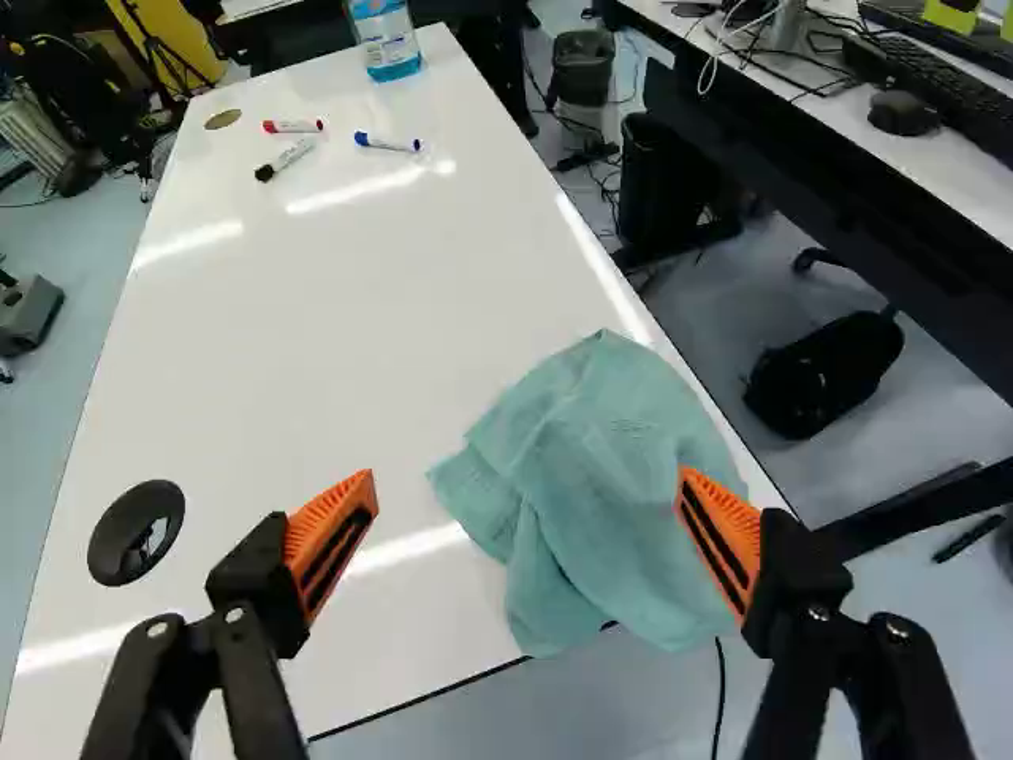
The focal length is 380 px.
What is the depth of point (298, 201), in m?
0.536
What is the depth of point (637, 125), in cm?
127.5
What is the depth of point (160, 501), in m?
0.302
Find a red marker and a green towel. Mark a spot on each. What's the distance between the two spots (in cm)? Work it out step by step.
Red marker: pixel (273, 127), depth: about 66.2 cm
Green towel: pixel (561, 482), depth: about 20.9 cm
Difference across the image: about 70.3 cm
Depth difference = 66.2 - 20.9 = 45.3 cm
Total distance = sqrt(difference across the image^2 + depth difference^2) = sqrt(70.3^2 + 45.3^2) = 83.6 cm
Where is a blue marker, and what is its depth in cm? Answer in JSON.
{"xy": [364, 138], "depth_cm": 59.9}
